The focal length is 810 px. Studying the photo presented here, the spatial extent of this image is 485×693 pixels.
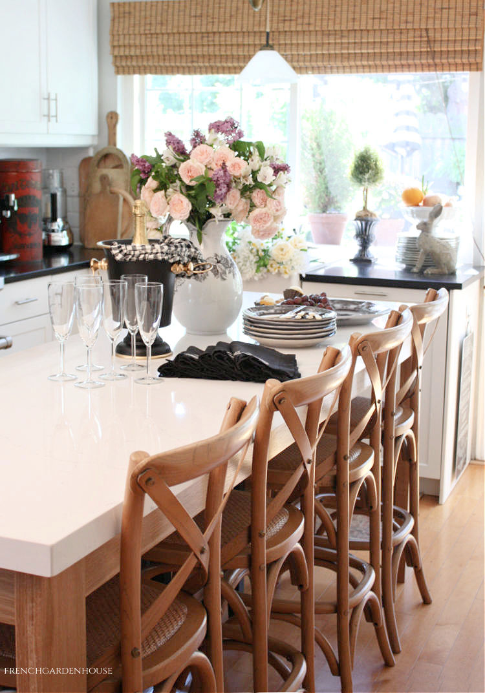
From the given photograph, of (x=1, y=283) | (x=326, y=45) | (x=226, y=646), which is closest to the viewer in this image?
(x=226, y=646)

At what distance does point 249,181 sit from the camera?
2316mm

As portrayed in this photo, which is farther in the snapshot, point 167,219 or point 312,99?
point 312,99

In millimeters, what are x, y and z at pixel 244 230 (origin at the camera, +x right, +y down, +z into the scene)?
(8, -546, 3811)

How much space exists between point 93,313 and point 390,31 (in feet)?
9.19

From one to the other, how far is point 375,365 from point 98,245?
0.84 m

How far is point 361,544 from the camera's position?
2.50 m

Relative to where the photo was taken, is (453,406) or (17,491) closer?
(17,491)

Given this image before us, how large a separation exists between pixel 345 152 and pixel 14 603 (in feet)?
11.9

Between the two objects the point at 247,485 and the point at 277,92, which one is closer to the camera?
the point at 247,485

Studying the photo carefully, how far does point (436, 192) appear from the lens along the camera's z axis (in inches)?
165

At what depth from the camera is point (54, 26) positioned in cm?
409

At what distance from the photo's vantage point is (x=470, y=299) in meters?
3.75

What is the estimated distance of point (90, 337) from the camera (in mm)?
1807

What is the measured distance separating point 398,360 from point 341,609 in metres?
0.68

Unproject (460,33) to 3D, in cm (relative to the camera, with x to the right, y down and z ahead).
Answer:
(102, -147, 381)

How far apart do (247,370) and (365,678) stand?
1.02 meters

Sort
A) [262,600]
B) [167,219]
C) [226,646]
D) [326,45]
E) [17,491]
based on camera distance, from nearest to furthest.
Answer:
[17,491]
[262,600]
[226,646]
[167,219]
[326,45]

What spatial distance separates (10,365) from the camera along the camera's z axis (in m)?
2.01

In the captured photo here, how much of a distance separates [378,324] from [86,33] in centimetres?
272

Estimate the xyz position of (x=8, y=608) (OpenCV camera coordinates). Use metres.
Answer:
(-0.32, 0.36, 1.11)

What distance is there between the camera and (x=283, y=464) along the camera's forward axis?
6.96 ft

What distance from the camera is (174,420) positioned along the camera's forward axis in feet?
5.24
